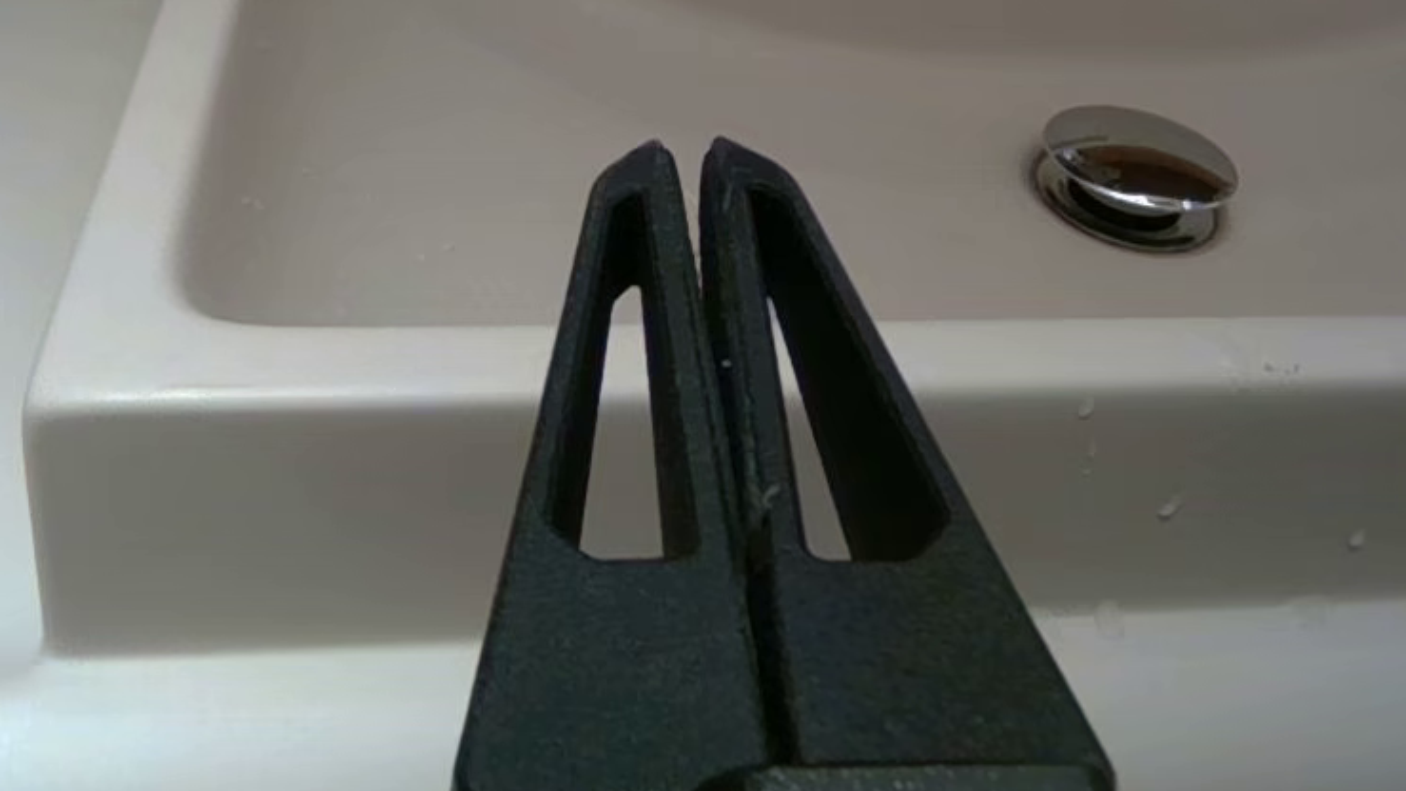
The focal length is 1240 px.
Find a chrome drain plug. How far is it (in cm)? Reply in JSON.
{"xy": [1131, 173], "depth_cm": 44.2}
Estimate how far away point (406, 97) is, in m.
0.369
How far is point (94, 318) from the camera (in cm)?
18.6
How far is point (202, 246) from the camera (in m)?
0.212
